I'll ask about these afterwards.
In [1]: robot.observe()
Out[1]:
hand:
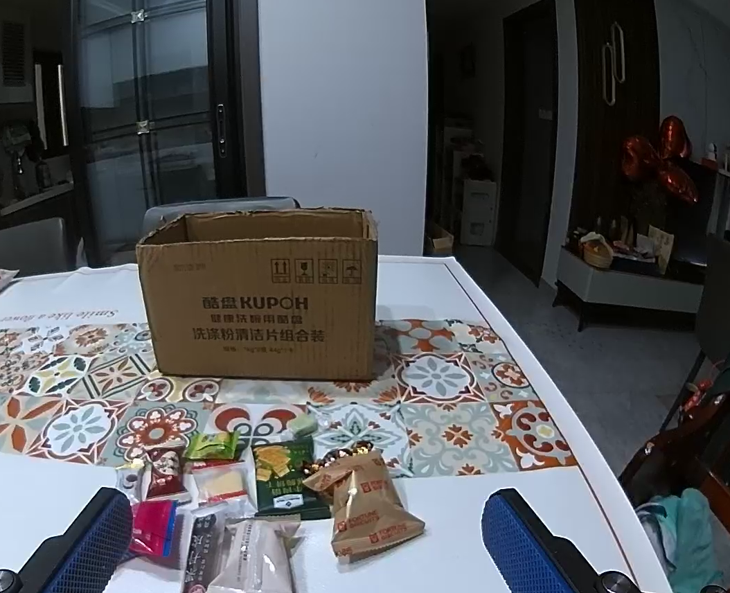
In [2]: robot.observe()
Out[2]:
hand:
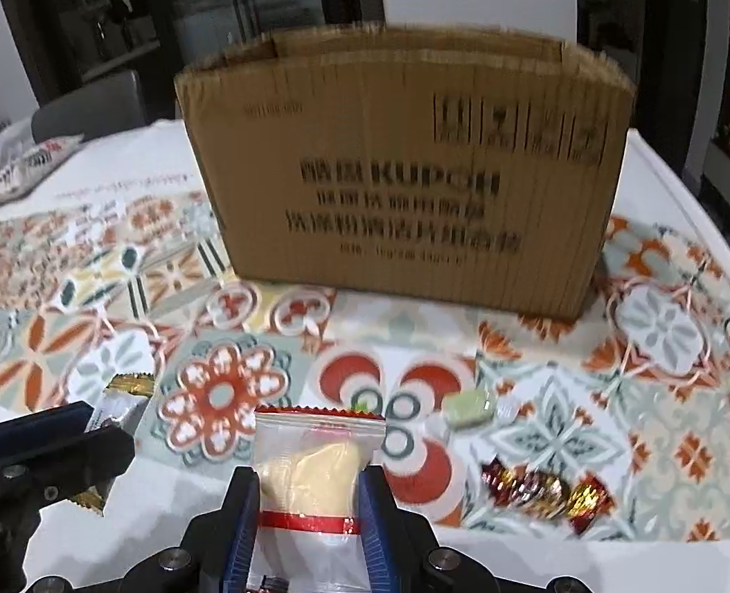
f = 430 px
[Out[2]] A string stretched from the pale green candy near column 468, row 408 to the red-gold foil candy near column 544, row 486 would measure 5.5 cm.
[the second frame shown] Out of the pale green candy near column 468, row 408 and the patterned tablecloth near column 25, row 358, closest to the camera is the pale green candy.
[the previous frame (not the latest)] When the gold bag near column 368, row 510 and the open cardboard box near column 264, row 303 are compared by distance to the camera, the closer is the gold bag.
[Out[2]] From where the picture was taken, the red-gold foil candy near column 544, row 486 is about 17.4 cm away.
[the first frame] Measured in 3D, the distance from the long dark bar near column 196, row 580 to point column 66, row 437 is 23.1 cm.
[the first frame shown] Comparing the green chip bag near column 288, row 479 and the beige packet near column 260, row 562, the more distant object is the green chip bag.
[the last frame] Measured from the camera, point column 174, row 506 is 17.7 cm away.
